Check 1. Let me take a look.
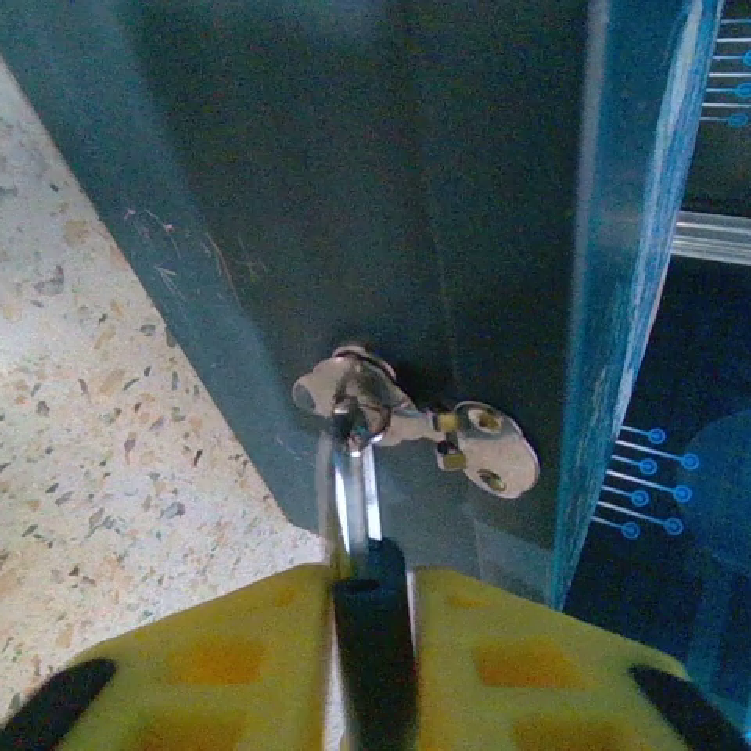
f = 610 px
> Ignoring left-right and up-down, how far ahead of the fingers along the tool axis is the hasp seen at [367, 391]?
1.3 centimetres
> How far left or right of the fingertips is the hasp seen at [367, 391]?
0.1 centimetres left
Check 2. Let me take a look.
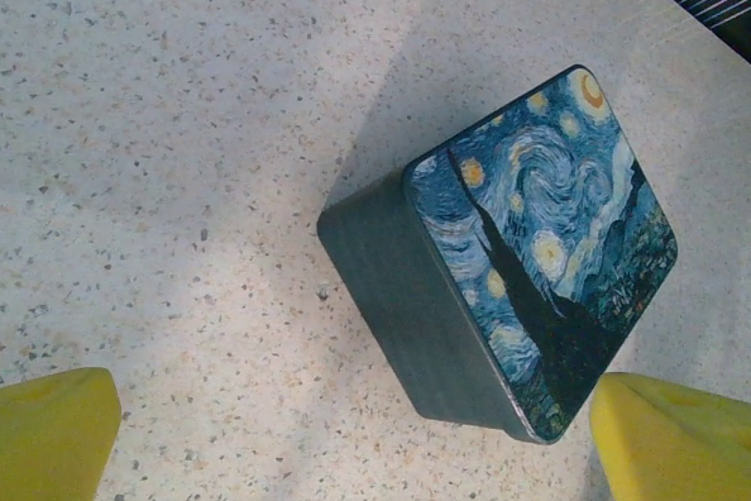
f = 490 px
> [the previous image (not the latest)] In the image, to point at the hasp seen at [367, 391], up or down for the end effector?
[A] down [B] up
B
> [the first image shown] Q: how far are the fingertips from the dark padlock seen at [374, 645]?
1.1 centimetres
